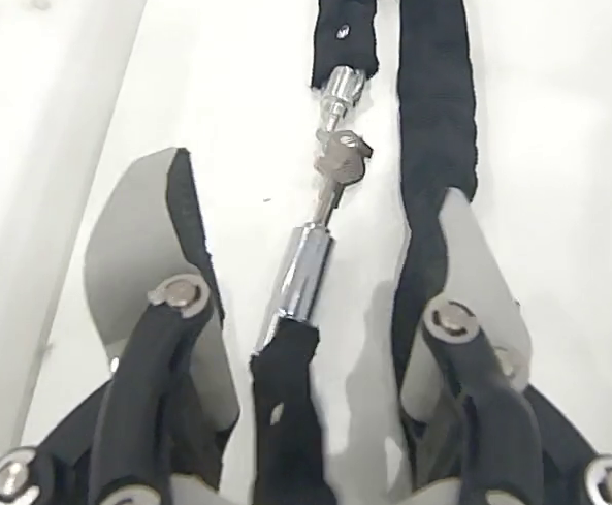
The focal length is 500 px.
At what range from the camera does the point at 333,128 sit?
217mm

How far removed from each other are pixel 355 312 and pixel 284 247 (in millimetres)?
39

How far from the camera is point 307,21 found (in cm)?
24.8

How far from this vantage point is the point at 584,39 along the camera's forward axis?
9.50 inches

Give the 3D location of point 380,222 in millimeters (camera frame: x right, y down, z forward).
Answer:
(31, -13, 208)

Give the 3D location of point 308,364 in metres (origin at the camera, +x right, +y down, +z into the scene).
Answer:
(0.001, 0.040, 0.183)

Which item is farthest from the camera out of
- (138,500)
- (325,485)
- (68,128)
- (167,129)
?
(167,129)

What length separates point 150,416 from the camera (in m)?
0.073

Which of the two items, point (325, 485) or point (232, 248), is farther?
point (232, 248)

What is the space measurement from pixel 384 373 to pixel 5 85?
0.615 ft

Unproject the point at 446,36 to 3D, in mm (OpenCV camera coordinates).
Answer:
(66, -101, 221)

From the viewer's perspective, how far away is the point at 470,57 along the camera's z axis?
0.238m

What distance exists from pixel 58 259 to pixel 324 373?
11.3 centimetres

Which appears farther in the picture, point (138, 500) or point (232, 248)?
point (232, 248)

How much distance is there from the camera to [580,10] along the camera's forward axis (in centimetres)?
24.8

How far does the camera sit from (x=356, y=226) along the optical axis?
0.679 ft

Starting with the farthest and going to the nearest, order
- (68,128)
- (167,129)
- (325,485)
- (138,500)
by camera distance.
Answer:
1. (167,129)
2. (68,128)
3. (325,485)
4. (138,500)

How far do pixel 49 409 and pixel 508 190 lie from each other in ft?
0.659

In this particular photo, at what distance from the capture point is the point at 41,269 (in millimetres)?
186

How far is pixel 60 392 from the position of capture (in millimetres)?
186

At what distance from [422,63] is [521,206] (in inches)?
3.08

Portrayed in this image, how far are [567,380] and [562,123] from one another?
118 mm

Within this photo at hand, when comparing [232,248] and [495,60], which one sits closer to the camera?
[232,248]
